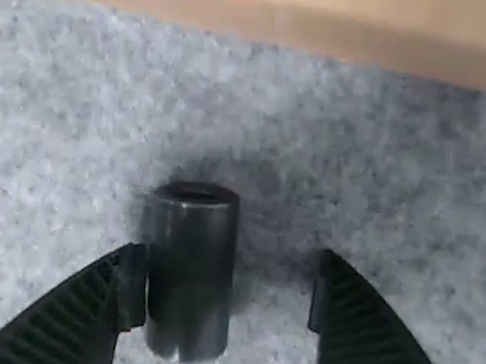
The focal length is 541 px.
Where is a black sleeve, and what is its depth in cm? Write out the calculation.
Location: (189, 267)
Edges: (177, 353), (194, 182)
Apparent span = sqrt((194 - 177)^2 + (353 - 182)^2) = 172 px
True span ≈ 3.6 cm
Distance from the camera = focal length * true span / apparent span = 541 * 3.6 / 172 = 11.3 cm
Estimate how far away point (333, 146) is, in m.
0.118
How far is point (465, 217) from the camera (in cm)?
11.9
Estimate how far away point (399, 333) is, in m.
0.096
